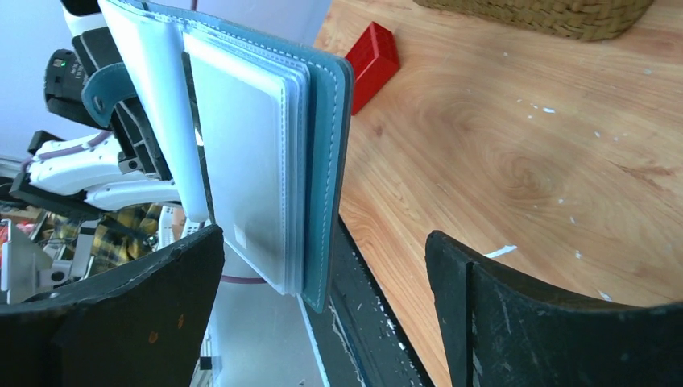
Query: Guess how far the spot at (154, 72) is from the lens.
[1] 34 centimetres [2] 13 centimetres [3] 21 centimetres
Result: 2
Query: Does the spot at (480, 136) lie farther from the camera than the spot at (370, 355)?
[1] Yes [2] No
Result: 2
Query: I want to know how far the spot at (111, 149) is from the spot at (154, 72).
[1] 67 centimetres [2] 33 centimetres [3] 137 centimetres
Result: 2
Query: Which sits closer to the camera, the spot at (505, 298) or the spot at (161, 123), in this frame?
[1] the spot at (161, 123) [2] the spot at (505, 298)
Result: 2
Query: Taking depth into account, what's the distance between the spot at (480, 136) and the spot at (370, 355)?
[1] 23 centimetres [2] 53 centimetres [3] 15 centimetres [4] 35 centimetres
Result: 1
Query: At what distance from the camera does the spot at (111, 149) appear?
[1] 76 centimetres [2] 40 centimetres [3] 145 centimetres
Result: 2
